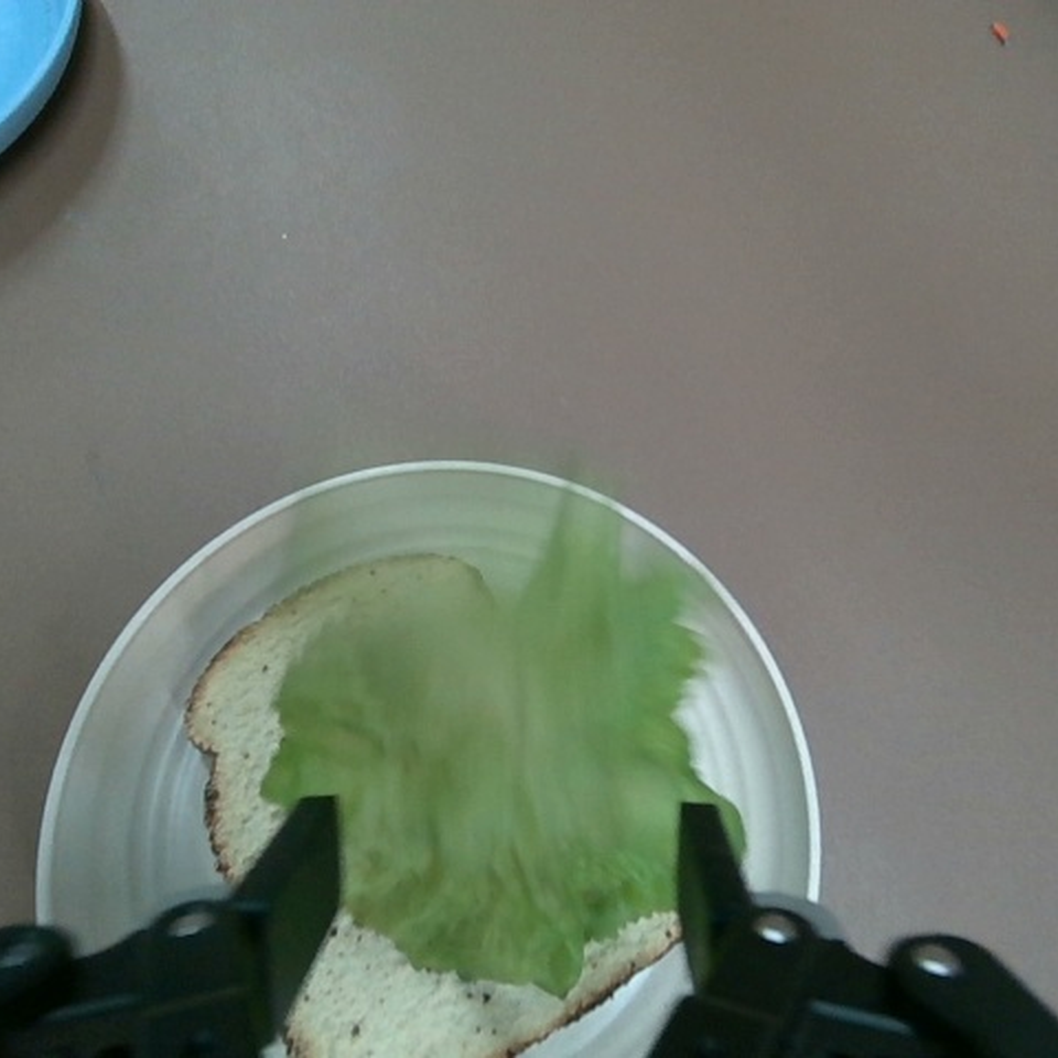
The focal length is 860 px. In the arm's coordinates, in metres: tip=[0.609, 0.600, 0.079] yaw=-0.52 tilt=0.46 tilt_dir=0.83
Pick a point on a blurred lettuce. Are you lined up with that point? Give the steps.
Blurred lettuce: pixel (499, 750)
Where the gripper would land: (508, 841)
Gap right in the image ≈ -0.003 m
Gap up in the image ≈ 0.019 m
Image right, in the arm's axes = (cos(yaw), sin(yaw)) = (cos(-0.52), sin(-0.52)) = (0.868, -0.497)
Image up, in the arm's axes = (-sin(yaw), cos(yaw)) = (0.497, 0.868)
Move = gap right · image right + gap up · image up = -0.003 · (0.868, -0.497) + 0.019 · (0.497, 0.868) = (0.007, 0.018) m
New position = tip + move = (0.609, 0.600) + (0.007, 0.018) = (0.616, 0.618) m
Distance to move = √(0.007² + 0.018²) = 0.019 m
Lined up (within 0.02 m)? 0.019 < 0.02, so yes
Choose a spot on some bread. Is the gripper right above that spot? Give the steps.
Bread: pixel (239, 702)
Where the gripper would land: (508, 841)
Gap right in the image ≈ -0.071 m
Gap up in the image ≈ 0.035 m
Image right, in the arm's axes = (cos(yaw), sin(yaw)) = (cos(-0.52), sin(-0.52)) = (0.868, -0.497)
Image up, in the arm's axes = (-sin(yaw), cos(yaw)) = (0.497, 0.868)
Move = gap right · image right + gap up · image up = -0.071 · (0.868, -0.497) + 0.035 · (0.497, 0.868) = (-0.044, 0.066) m
New position = tip + move = (0.609, 0.600) + (-0.044, 0.066) = (0.565, 0.666) m
Distance to move = √((-0.044)² + 0.066²) = 0.079 m
Lined up (within 0.02 m)? 0.079 ≥ 0.02, so no
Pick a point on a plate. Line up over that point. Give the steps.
Plate: pixel (100, 750)
Where the gripper would land: (508, 841)
Gap right in the image ≈ -0.104 m
Gap up in the image ≈ 0.022 m
Image right, in the arm's axes = (cos(yaw), sin(yaw)) = (cos(-0.52), sin(-0.52)) = (0.868, -0.497)
Image up, in the arm's axes = (-sin(yaw), cos(yaw)) = (0.497, 0.868)
Move = gap right · image right + gap up · image up = -0.104 · (0.868, -0.497) + 0.022 · (0.497, 0.868) = (-0.079, 0.071) m
New position = tip + move = (0.609, 0.600) + (-0.079, 0.071) = (0.530, 0.671) m
Distance to move = √((-0.079)² + 0.071²) = 0.106 m
Lined up already (within 0.02 m)? 0.106 ≥ 0.02, so no
